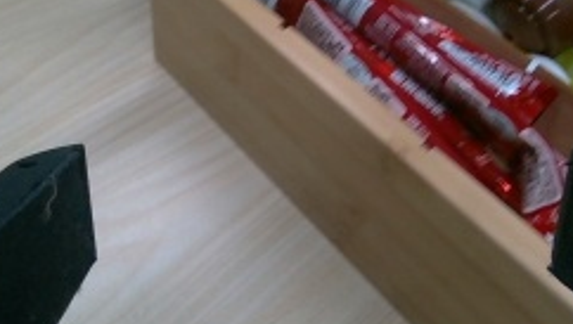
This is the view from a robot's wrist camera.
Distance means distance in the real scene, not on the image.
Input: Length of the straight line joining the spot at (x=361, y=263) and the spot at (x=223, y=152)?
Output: 8.3 cm.
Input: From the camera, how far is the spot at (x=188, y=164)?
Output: 24.1 cm.
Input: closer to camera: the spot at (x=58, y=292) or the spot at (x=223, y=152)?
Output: The spot at (x=58, y=292).
